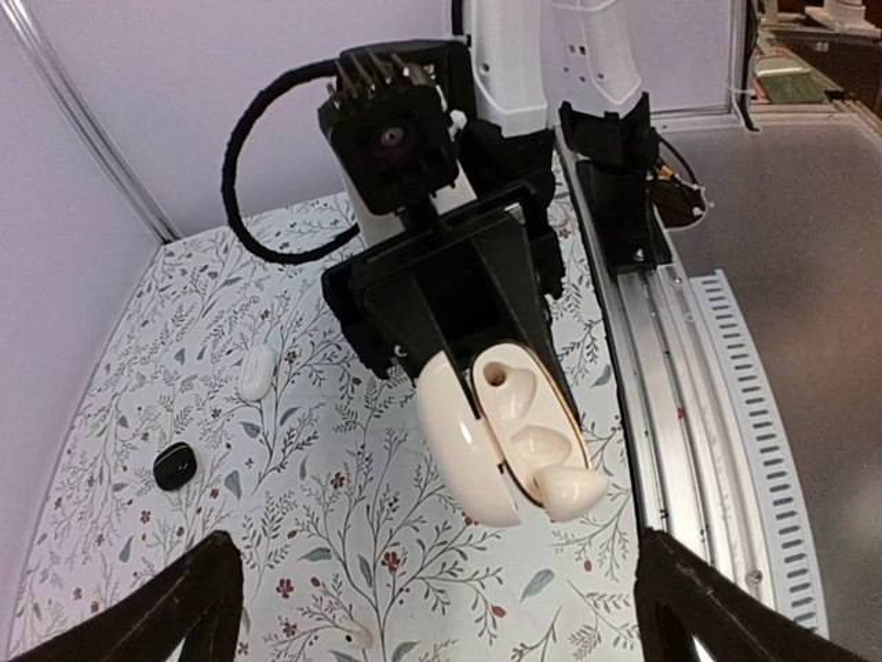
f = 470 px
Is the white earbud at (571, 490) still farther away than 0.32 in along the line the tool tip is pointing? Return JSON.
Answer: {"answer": true}
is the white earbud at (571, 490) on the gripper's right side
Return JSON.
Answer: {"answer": true}
